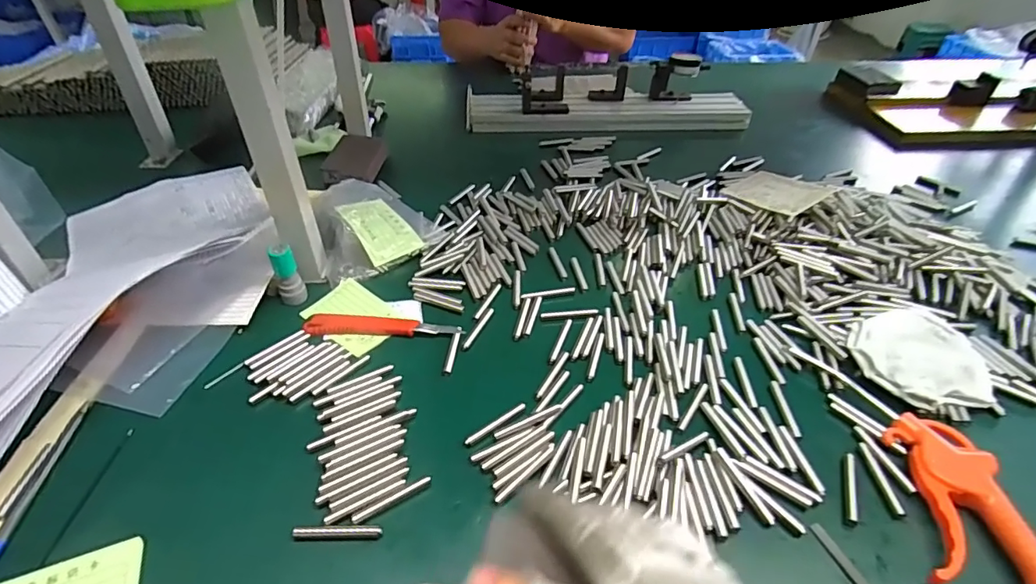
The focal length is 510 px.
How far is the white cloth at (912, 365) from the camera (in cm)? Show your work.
Opposite edges: (851, 326), (997, 405)
Actual size ≈ 14.6 cm
Size in pixels = √((997 - 851)² + (405 - 326)²) = 166 px
Distance from the camera = focal length · actual size / size in pixels = 510 · 14.6 / 166 = 44.9 cm
